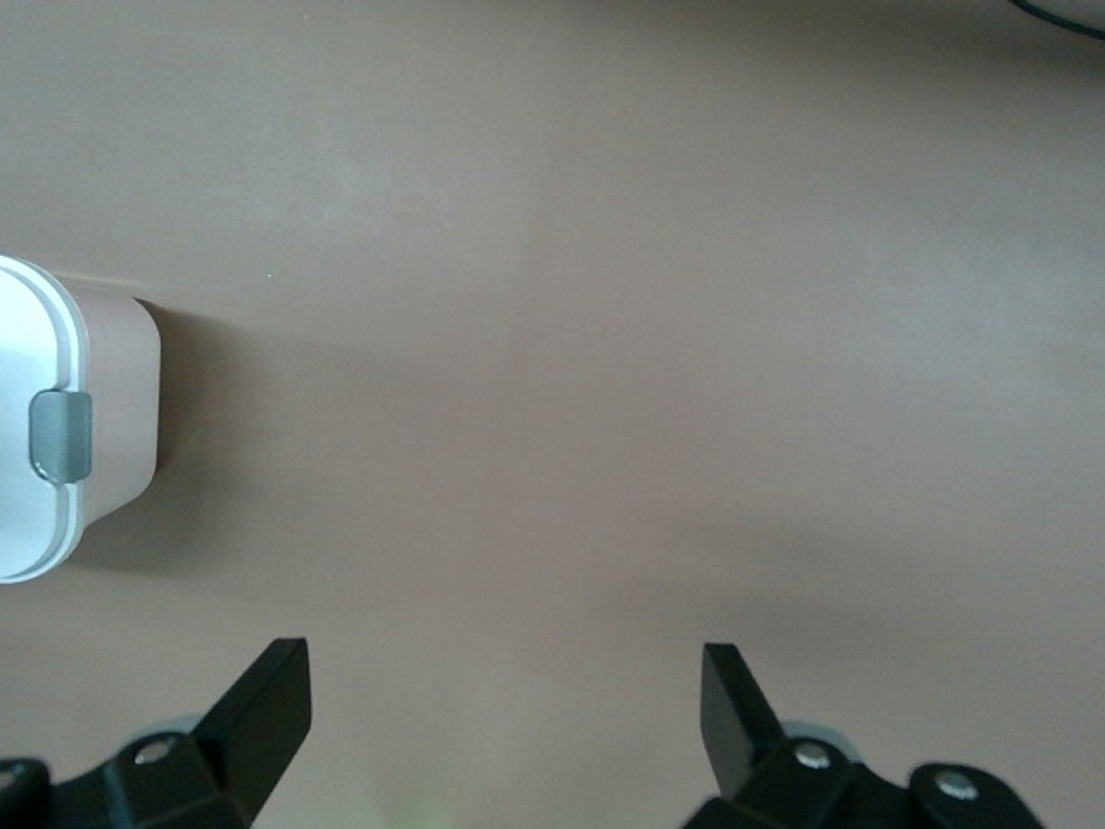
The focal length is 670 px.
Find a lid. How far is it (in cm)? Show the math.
Location: (44, 337)
Endpoints: (45, 273), (45, 570)
Span in pixels = 570 − 273 = 297 px
Actual span ≈ 21.4 cm
Depth = focal length × actual span ÷ span in pixels = 670 × 21.4 ÷ 297 = 48.3 cm
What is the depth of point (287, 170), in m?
0.587
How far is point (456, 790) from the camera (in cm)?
67.3
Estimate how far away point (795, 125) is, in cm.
57.1
